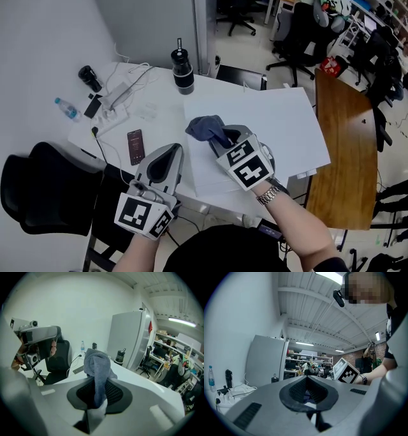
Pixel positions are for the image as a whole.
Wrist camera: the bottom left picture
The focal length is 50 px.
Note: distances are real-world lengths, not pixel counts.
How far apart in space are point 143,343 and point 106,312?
2.627 ft

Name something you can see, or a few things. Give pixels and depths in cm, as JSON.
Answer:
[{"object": "cloth", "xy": [97, 365], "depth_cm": 9.0}]

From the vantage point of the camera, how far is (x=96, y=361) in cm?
9.4

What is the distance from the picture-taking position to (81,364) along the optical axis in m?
0.57

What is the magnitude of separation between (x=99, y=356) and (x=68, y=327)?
882 mm

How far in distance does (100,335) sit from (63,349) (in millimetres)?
691

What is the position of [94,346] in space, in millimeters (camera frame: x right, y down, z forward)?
(-139, -134, 878)

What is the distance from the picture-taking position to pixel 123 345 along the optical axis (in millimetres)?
620

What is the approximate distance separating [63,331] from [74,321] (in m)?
0.25

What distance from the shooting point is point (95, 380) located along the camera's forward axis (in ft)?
0.28

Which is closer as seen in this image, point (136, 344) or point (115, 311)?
point (136, 344)

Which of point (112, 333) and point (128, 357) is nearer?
point (128, 357)

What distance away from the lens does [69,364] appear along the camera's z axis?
0.90 metres

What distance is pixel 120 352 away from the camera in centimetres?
42.3

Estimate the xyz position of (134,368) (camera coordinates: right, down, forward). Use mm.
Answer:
(546, 253, 693)

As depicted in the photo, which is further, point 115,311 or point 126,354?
point 115,311

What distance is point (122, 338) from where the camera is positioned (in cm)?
61.9

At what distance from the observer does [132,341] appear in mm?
503
